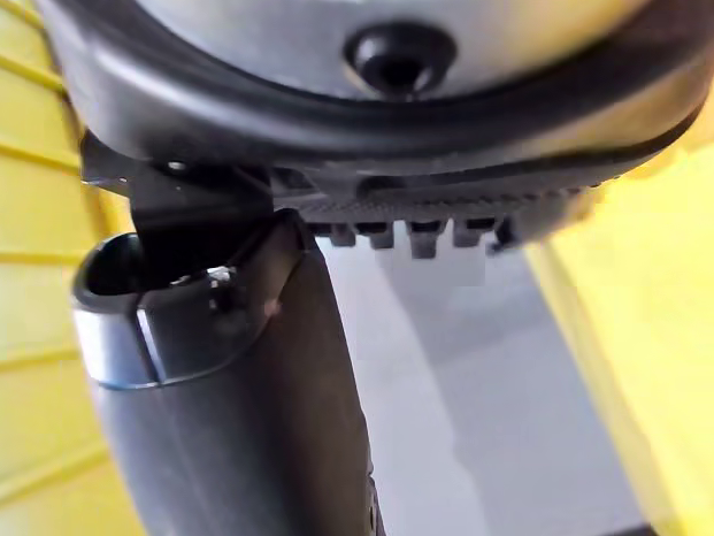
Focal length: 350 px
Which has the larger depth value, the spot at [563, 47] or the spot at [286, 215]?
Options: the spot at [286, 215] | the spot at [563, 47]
the spot at [286, 215]

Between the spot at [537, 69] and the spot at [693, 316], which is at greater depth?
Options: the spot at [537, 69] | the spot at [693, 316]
the spot at [693, 316]

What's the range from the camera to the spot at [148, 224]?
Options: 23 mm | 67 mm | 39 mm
67 mm

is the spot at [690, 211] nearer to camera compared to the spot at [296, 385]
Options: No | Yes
No

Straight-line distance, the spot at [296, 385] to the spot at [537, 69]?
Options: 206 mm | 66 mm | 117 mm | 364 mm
66 mm

